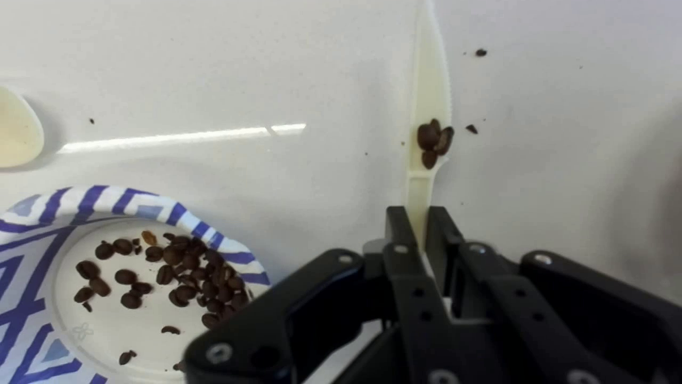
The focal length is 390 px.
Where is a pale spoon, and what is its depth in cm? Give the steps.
Location: (16, 128)
Edge pixels: (22, 97), (22, 165)
Size in the image = 165 - 97 = 68 px
Actual size ≈ 3.2 cm
Depth = focal length · actual size / size in the image = 390 · 3.2 / 68 = 18.4 cm
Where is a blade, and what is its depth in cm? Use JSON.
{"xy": [430, 80], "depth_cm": 14.9}
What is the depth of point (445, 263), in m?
0.138
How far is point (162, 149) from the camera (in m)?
0.186
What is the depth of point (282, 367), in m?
0.086
